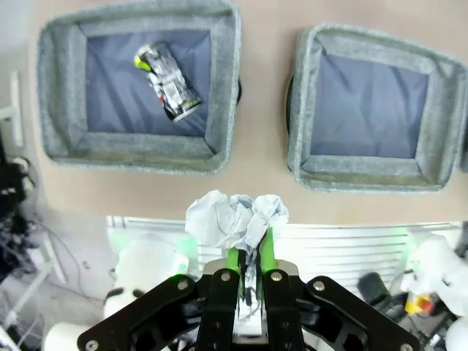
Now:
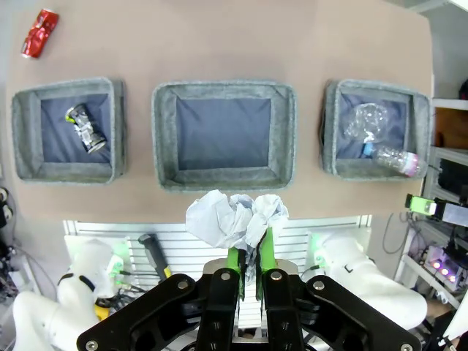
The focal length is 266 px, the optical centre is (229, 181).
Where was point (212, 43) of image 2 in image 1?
out of view
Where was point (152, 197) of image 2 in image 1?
[268, 189]
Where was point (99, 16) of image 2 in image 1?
out of view
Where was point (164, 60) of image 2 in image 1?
out of view
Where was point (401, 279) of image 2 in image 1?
hidden
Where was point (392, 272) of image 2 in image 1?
hidden
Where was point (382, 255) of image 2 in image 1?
hidden
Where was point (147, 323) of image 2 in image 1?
on the gripper
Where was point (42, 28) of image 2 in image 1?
out of view
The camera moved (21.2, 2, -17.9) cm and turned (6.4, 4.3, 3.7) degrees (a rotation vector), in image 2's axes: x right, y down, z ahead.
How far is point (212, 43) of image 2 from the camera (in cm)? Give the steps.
In image 1: out of view, so can't triangulate
Depth by eye: about 54.5 cm
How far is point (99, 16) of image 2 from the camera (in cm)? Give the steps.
In image 1: out of view, so can't triangulate
Depth by eye: about 47.7 cm
